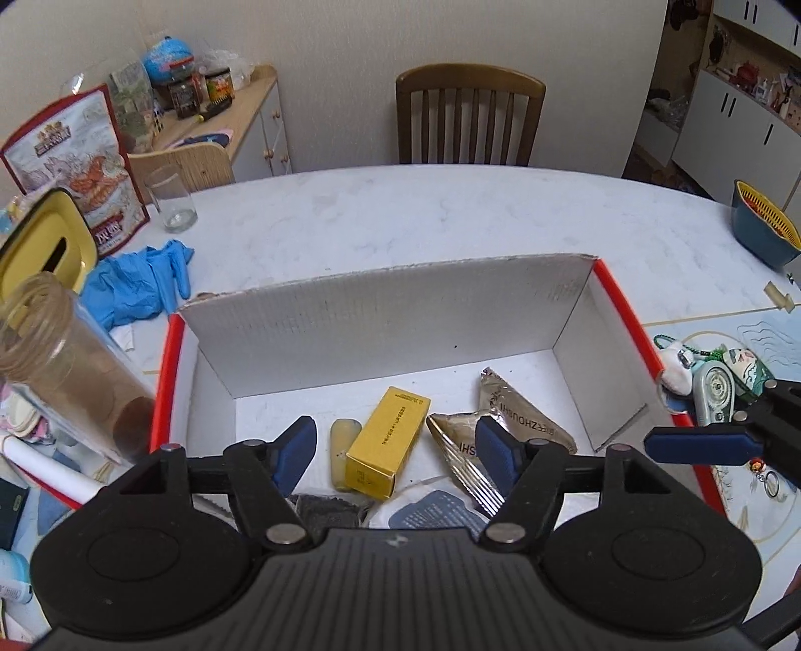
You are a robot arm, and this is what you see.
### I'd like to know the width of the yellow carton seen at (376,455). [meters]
0.031 meters.

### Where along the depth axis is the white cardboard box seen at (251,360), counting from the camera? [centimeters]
24.9 centimeters.

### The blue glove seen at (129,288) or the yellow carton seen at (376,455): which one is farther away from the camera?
The blue glove.

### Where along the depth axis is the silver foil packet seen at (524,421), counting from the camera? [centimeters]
23.0 centimeters.

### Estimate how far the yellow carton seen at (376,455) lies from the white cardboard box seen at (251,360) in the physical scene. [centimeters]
11.1 centimeters.

